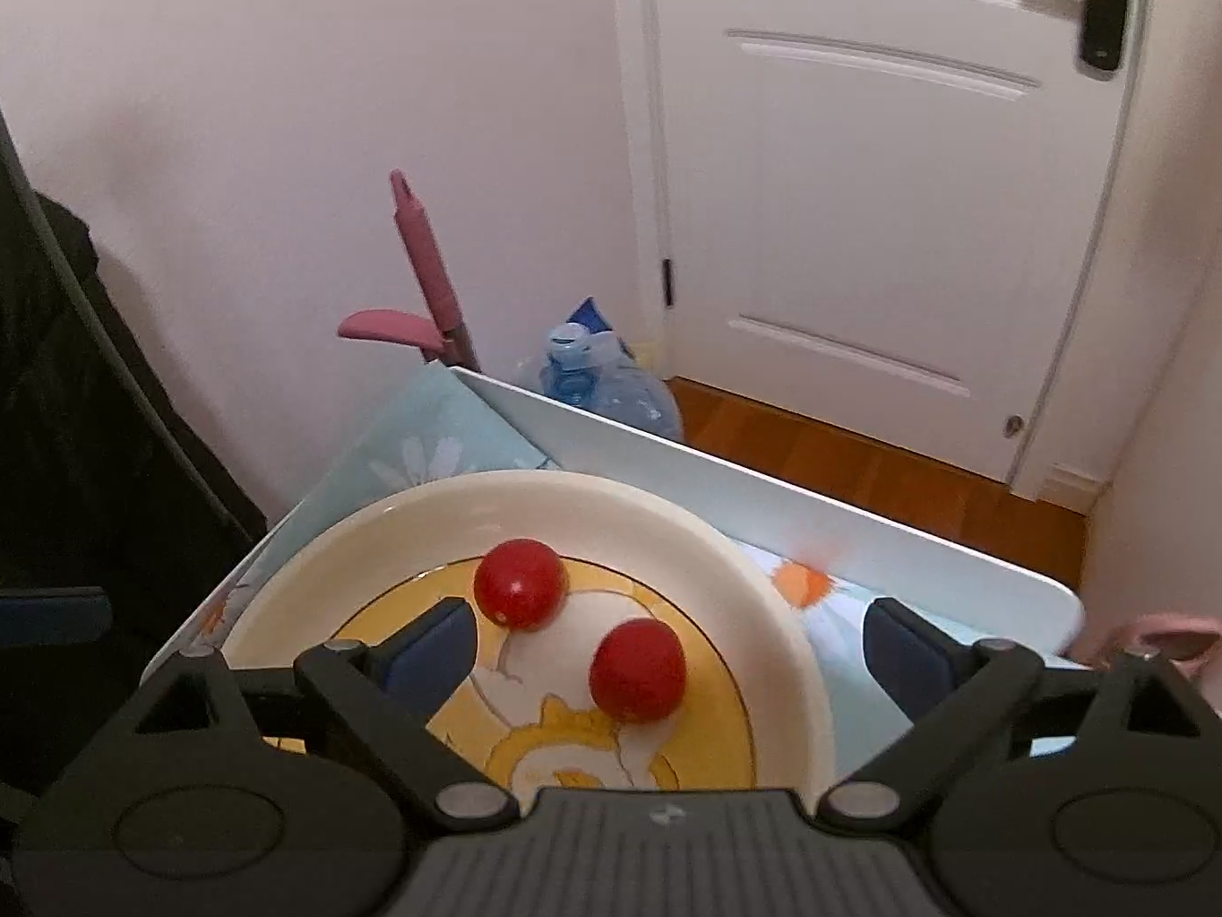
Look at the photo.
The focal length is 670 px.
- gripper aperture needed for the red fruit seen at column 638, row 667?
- A gripper closing on the red fruit seen at column 638, row 667 needs an opening of about 29 mm.
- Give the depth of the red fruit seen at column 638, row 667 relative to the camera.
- The range from the camera to the red fruit seen at column 638, row 667 is 193 mm.
